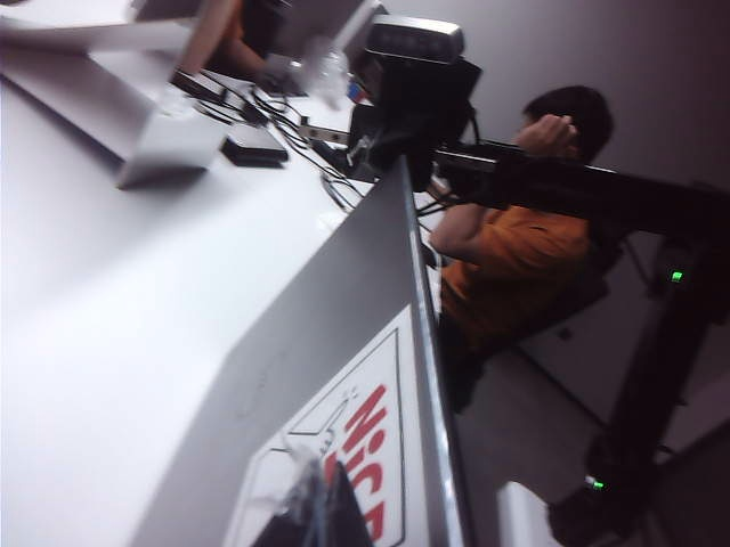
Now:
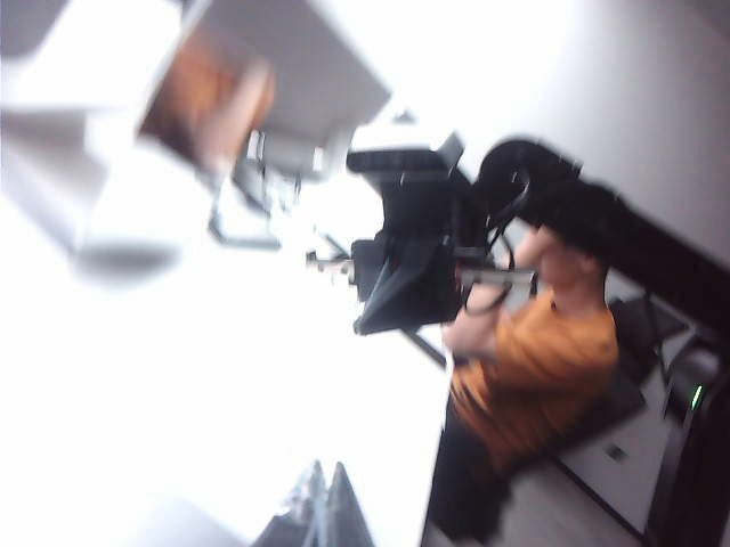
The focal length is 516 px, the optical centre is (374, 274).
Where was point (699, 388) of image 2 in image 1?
[680, 272]
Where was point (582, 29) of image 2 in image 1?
out of view
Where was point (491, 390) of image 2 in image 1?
[470, 281]
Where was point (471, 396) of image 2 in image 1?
[450, 288]
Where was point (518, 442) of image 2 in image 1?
[492, 326]
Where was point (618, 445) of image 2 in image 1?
[569, 328]
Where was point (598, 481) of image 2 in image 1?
[548, 359]
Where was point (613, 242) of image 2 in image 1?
moved
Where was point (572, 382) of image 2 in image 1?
[545, 272]
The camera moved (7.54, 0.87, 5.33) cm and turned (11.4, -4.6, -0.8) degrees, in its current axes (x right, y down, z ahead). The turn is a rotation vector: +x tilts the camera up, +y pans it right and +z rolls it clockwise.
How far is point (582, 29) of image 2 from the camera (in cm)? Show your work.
Match in image 1: out of view, so can't triangulate
Depth by eye ≈ 212.1 cm
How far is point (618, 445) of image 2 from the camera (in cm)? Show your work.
Match in image 1: (569, 328)
Lens distortion: small
Corrected for the turn = (569, 328) rotated by (-11.4, 4.6, 0.8) degrees = (626, 443)
Disparity in x = 626 − 618 = 8 px, too small to triangulate
Depth by eye ≈ 313.1 cm
